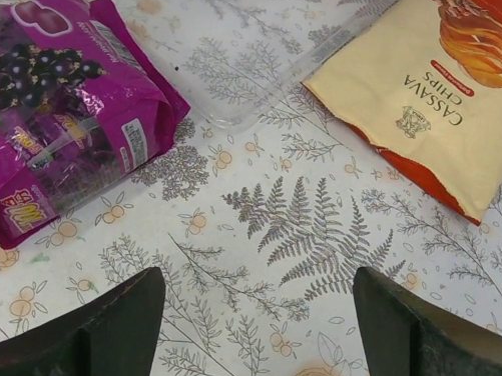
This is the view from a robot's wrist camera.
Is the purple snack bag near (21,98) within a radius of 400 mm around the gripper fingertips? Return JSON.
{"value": true}
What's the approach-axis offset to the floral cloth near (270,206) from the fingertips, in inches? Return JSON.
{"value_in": 6.1}
